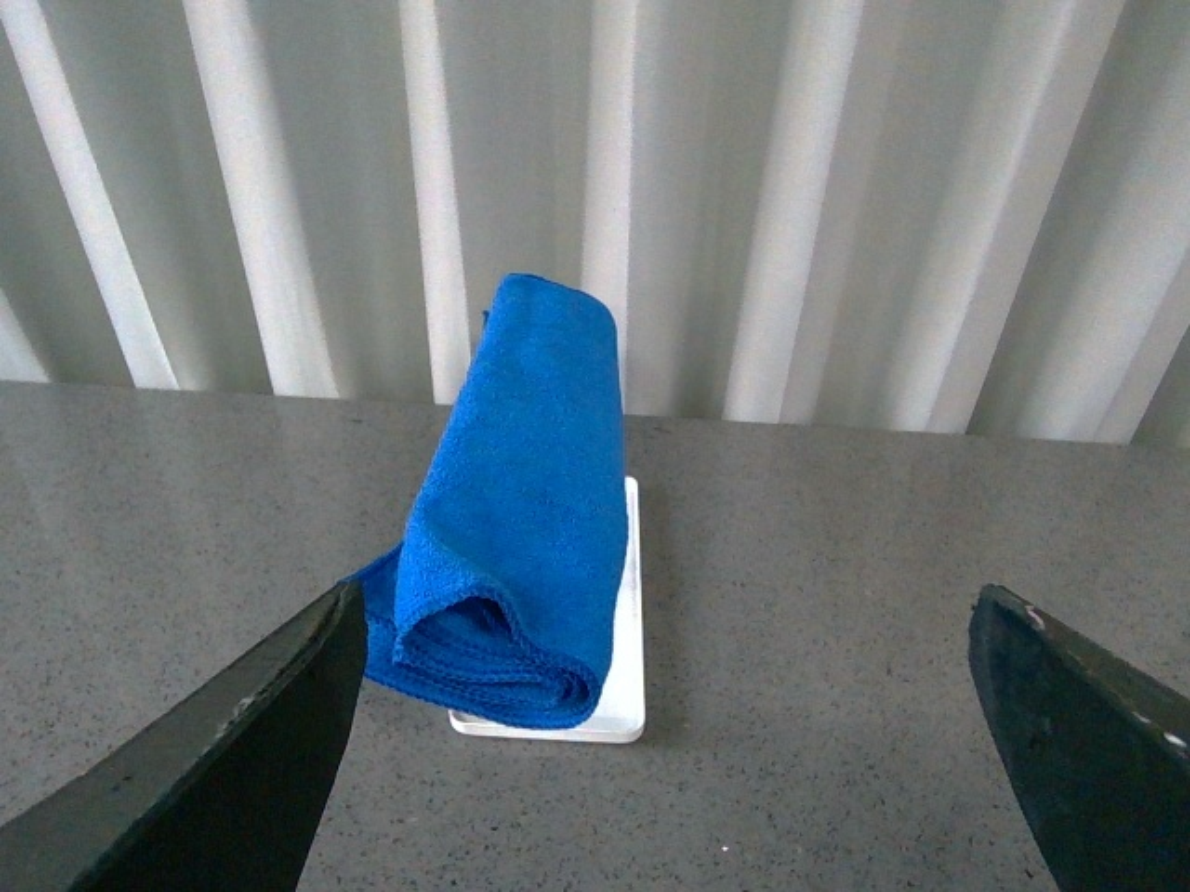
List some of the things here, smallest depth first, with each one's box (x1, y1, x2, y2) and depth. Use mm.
- white plastic board: [450, 478, 645, 743], 413 mm
- white curtain: [0, 0, 1190, 446], 624 mm

